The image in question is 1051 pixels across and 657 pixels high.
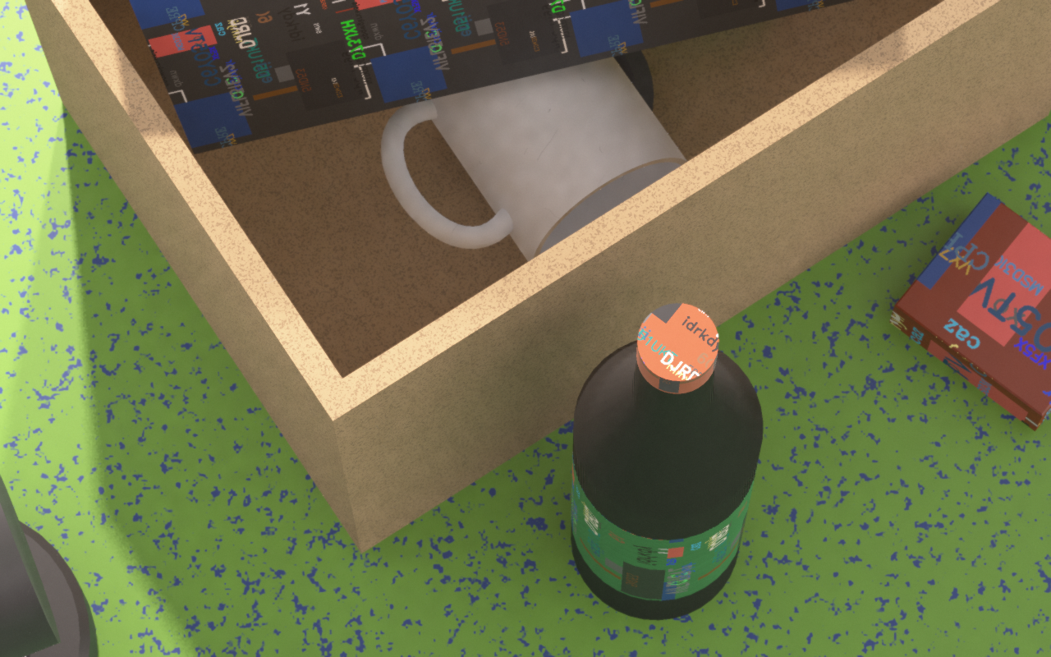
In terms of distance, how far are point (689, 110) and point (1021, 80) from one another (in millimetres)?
167

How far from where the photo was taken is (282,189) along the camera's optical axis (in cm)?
164.3

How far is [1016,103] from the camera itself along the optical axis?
159.9 cm

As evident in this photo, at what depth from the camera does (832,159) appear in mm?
1493

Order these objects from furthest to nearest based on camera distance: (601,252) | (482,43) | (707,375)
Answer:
(482,43), (601,252), (707,375)

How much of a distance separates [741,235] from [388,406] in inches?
7.42

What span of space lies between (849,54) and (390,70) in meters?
0.26

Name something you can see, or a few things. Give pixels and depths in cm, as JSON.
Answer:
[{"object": "box", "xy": [989, 309], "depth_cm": 159.9}]

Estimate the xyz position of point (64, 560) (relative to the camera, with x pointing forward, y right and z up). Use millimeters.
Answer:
(1563, -203, -102)

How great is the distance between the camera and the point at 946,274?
1.60m

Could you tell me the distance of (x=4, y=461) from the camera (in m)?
1.61

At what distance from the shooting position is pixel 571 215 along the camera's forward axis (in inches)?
63.04

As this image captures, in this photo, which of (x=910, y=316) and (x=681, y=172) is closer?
(x=681, y=172)

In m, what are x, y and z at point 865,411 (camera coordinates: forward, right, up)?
(1.613, 0.154, -0.037)

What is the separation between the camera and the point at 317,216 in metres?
1.64

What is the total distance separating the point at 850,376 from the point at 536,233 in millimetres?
177

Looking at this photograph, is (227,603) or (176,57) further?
(227,603)

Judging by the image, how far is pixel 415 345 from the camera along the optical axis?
54.85 inches
